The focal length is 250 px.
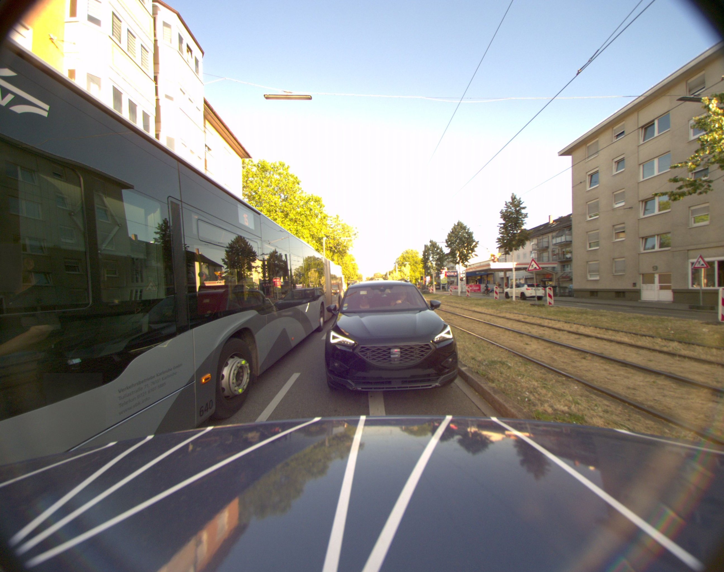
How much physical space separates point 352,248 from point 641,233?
1497 inches

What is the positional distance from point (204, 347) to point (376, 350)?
1.83 m

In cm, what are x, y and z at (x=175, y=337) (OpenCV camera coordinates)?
(-160, 41, 216)

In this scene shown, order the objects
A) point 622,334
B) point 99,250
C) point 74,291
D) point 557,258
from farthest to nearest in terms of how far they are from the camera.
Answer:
point 557,258, point 622,334, point 99,250, point 74,291

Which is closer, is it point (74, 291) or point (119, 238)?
point (74, 291)

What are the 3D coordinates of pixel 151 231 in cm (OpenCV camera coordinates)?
(-166, -45, 199)

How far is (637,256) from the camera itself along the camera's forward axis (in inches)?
748

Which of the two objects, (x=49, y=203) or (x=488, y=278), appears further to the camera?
(x=488, y=278)

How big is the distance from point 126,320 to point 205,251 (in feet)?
13.7

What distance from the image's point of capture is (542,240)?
51.4 m

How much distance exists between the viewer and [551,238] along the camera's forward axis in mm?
48300

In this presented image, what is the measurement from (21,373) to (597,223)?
31139mm

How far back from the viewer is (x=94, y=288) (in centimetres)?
166

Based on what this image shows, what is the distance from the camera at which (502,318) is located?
1180 cm

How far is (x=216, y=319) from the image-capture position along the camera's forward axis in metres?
2.95

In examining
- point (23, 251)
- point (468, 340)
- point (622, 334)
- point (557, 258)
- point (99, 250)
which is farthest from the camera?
point (557, 258)

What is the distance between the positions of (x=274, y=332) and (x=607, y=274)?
27883mm

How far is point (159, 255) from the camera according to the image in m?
2.10

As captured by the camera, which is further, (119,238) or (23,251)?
(119,238)

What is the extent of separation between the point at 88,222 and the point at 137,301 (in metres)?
0.61

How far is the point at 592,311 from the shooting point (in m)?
14.3

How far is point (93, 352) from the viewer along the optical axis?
5.34ft

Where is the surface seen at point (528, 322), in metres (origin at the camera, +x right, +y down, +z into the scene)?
(6.86, 1.38, 10.58)
